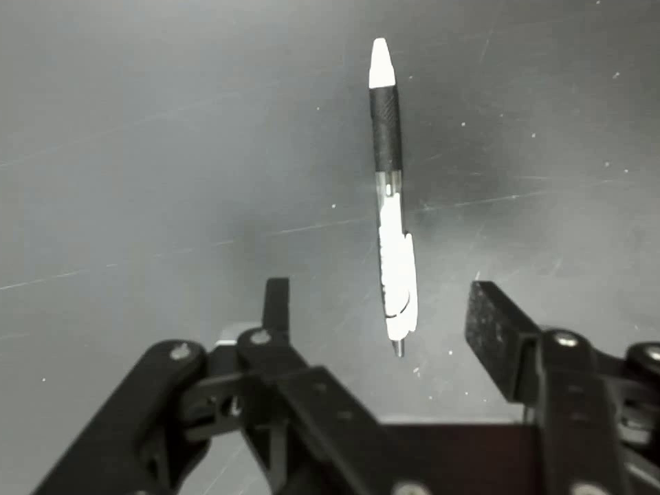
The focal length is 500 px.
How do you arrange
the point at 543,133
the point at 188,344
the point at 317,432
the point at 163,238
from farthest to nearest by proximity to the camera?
the point at 163,238 > the point at 543,133 > the point at 188,344 > the point at 317,432

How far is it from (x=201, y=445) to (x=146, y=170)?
0.509 ft

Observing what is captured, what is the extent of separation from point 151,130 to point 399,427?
0.188m

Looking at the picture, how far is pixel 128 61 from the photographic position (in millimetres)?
223

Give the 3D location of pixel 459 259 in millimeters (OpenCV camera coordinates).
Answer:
(58, 5, 234)

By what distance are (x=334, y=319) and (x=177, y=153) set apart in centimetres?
10.8

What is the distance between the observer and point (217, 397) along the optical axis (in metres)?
0.113

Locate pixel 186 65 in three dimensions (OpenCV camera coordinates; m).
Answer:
(-0.064, -0.082, 0.222)

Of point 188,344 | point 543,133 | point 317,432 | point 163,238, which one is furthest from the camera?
point 163,238

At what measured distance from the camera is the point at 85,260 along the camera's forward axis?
24.6 cm

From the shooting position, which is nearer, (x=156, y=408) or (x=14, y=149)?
(x=156, y=408)

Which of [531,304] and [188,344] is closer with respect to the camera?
[188,344]

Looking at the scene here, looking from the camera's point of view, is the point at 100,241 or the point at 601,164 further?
the point at 100,241

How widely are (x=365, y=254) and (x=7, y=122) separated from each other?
183mm

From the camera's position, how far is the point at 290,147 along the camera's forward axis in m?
0.227

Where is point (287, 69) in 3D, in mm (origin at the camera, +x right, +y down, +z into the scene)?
(-19, -78, 220)

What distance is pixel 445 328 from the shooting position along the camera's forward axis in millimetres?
241

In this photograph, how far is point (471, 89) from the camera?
0.218 metres

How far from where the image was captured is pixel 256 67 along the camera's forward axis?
0.725 ft

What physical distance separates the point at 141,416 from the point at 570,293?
0.201 meters

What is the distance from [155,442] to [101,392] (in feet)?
0.661

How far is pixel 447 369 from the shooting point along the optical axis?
9.68 inches

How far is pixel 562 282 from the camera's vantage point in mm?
233
